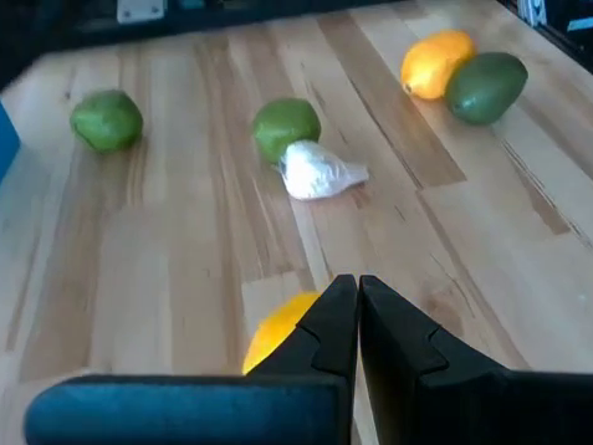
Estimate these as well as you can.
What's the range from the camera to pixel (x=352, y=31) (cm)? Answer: 44.7 cm
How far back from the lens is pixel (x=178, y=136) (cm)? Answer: 35.0 cm
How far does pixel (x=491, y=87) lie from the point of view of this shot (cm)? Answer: 30.0 cm
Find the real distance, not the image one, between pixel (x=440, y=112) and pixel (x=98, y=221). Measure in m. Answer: 0.287 m
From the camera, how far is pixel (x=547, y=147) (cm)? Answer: 30.7 cm
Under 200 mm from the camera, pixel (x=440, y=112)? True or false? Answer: false
